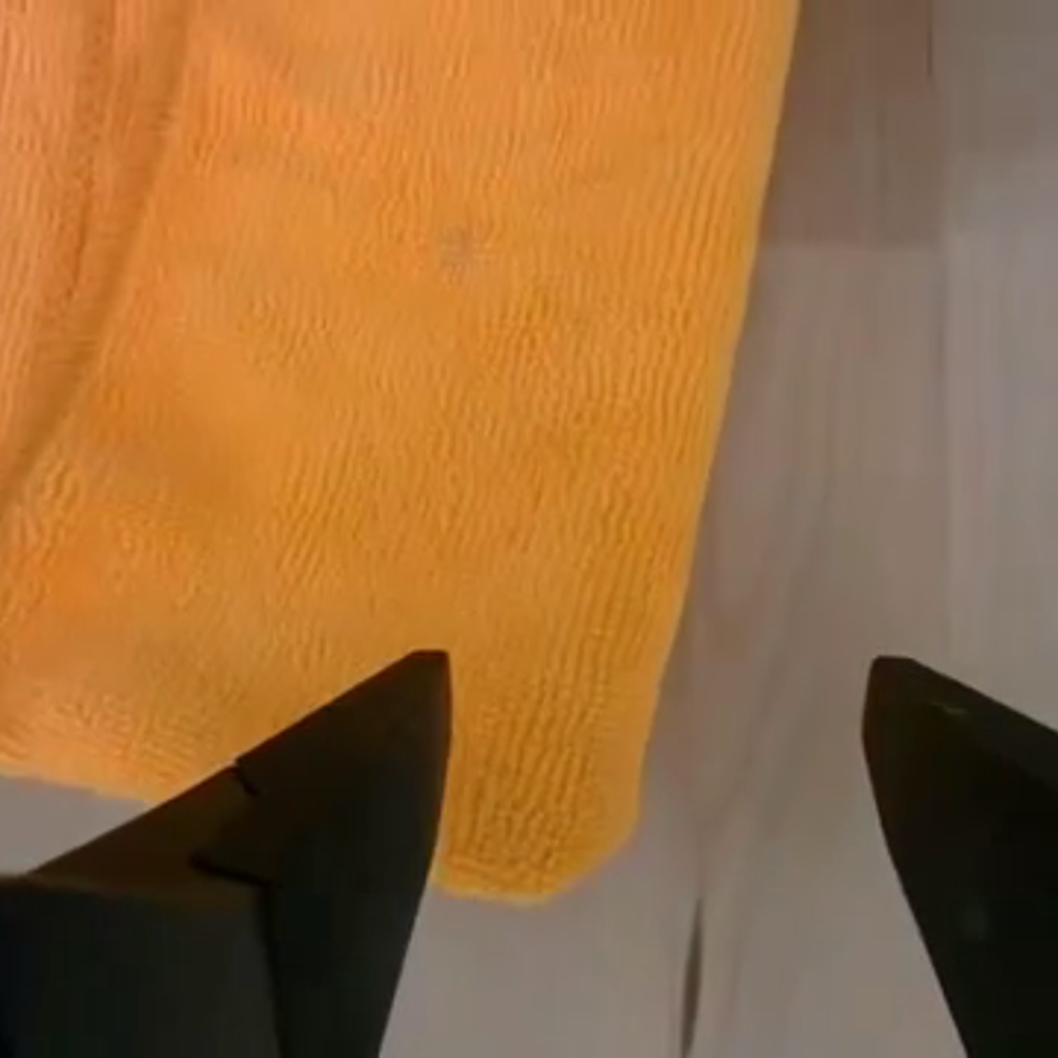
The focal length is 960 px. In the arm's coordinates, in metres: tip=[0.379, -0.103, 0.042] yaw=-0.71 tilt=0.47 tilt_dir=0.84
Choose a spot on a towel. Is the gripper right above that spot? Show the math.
Towel: at (186, 312)
Going straight down, the gripper lands at: (651, 697)
Error right in the picture ≈ -0.070 m
Error up in the picture ≈ 0.058 m
Picture right, in the arm's axes = (cos(yaw), sin(yaw)) = (cos(-0.71), sin(-0.71)) = (0.758, -0.652)
Picture up, in the arm's axes = (-sin(yaw), cos(yaw)) = (0.652, 0.758)
Move = error right × picture right + error up × picture up = -0.070 × (0.758, -0.652) + 0.058 × (0.652, 0.758) = (-0.015, 0.090) m
Goal = tip + move = (0.379, -0.103) + (-0.015, 0.090) = (0.364, -0.013) m
Distance to move = √((-0.015)² + 0.090²) = 0.091 m
Lined up (within 0.02 m)? 0.091 ≥ 0.02, so no
